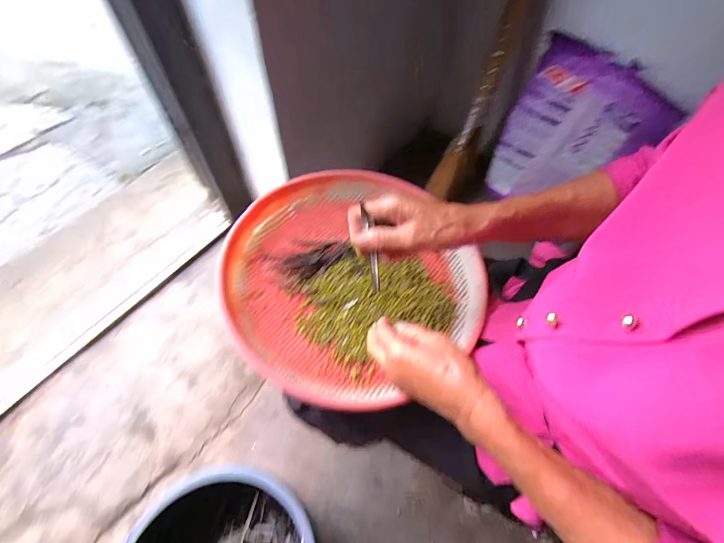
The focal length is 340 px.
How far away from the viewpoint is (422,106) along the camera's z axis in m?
0.959

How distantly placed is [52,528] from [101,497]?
0.084 metres

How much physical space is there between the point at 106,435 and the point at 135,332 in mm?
218

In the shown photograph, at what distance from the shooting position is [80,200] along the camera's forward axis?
1.126 m

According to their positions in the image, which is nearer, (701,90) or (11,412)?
(11,412)

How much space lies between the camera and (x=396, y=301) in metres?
0.466

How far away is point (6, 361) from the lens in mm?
786

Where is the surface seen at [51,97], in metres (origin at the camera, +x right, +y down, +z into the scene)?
(-1.258, -0.707, 1.369)

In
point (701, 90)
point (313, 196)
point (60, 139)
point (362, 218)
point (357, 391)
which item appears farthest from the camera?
point (60, 139)

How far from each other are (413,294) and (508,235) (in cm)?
16.8

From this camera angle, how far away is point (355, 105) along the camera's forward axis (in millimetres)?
824

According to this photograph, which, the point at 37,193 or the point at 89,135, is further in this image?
the point at 89,135

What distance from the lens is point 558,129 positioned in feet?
3.078

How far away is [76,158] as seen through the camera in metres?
1.137

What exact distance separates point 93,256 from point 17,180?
0.461 metres

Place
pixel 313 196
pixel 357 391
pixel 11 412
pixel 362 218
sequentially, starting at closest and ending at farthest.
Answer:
pixel 362 218 → pixel 357 391 → pixel 313 196 → pixel 11 412

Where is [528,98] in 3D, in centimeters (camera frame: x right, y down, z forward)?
(46.1, -47.7, 93.4)

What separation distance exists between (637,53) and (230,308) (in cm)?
101.3

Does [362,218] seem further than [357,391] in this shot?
No

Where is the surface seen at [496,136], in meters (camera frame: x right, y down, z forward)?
(0.412, -0.414, 1.038)

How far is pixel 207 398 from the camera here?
786 millimetres

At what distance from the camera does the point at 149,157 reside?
1267 millimetres

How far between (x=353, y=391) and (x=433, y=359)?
0.133m
